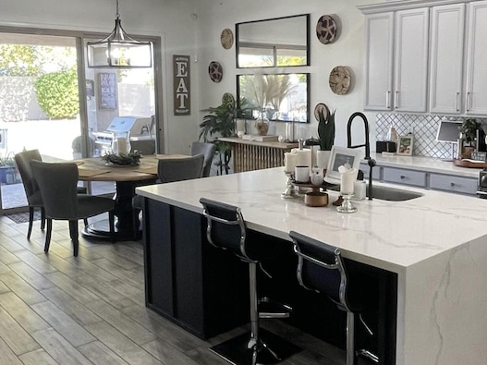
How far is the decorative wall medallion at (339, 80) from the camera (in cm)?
614.8
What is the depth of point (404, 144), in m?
5.539
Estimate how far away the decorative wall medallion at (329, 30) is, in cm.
621.5
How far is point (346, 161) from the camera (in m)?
3.297
